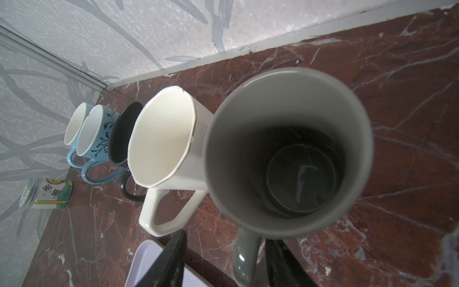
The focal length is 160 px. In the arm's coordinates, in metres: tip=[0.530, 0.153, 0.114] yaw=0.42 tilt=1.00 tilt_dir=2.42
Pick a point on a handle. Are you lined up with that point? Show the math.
Handle: pixel (160, 230)
Going straight down, the gripper lands at: (272, 228)
Offset right in the picture ≈ -0.069 m
Offset up in the picture ≈ 0.000 m
Picture right, in the arm's axes = (cos(yaw), sin(yaw)) = (cos(0.42), sin(0.42)) = (0.913, 0.408)
Picture up, in the arm's axes = (-sin(yaw), cos(yaw)) = (-0.408, 0.913)
Move = offset right · picture right + offset up · picture up = -0.069 · (0.913, 0.408) + 0.000 · (-0.408, 0.913) = (-0.063, -0.028) m
Target = tip + move = (0.530, 0.153) + (-0.063, -0.028) = (0.467, 0.125) m
Distance to move = √((-0.063)² + (-0.028)²) = 0.069 m
Lined up (within 0.02 m)? 0.069 ≥ 0.02, so no
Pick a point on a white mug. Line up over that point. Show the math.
White mug: pixel (172, 123)
Going straight down, the gripper lands at: (272, 228)
Offset right in the picture ≈ -0.066 m
Offset up in the picture ≈ 0.096 m
Picture right, in the arm's axes = (cos(yaw), sin(yaw)) = (cos(0.42), sin(0.42)) = (0.913, 0.408)
Picture up, in the arm's axes = (-sin(yaw), cos(yaw)) = (-0.408, 0.913)
Move = offset right · picture right + offset up · picture up = -0.066 · (0.913, 0.408) + 0.096 · (-0.408, 0.913) = (-0.099, 0.061) m
Target = tip + move = (0.530, 0.153) + (-0.099, 0.061) = (0.431, 0.214) m
Distance to move = √((-0.099)² + 0.061²) = 0.116 m
Lined up before the move (within 0.02 m)? 0.116 ≥ 0.02, so no
